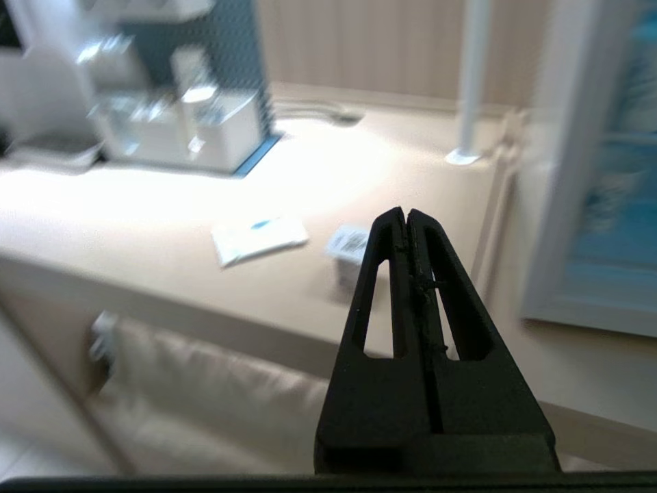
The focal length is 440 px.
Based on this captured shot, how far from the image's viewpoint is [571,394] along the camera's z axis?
42.6 cm

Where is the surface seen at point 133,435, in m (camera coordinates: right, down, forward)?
(-0.430, 0.419, 1.022)

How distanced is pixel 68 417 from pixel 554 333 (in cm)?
114.2

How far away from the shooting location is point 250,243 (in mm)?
659

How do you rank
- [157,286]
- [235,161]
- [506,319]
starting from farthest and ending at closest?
[235,161] > [157,286] > [506,319]

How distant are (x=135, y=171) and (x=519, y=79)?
792mm

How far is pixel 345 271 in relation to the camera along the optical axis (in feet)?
1.81

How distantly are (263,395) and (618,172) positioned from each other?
713mm

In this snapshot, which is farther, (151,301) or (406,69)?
(406,69)

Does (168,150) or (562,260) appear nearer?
(562,260)

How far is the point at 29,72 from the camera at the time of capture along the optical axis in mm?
916

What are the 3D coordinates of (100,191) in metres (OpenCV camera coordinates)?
(-0.406, -0.098, 0.832)

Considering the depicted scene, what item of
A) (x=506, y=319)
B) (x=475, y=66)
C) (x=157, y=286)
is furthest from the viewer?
(x=475, y=66)

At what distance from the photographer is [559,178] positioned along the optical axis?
37.6 centimetres

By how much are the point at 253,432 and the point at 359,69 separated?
2.718ft

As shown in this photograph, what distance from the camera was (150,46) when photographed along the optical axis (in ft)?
2.93

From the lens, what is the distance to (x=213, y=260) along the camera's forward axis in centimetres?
64.5

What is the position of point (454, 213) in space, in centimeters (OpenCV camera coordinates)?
(20.0, -5.2, 68.8)

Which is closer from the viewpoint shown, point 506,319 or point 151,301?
point 506,319

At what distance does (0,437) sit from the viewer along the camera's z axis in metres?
1.39

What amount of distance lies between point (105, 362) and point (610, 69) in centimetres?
115.9

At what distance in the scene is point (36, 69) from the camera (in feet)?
2.97

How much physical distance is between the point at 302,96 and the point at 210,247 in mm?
574
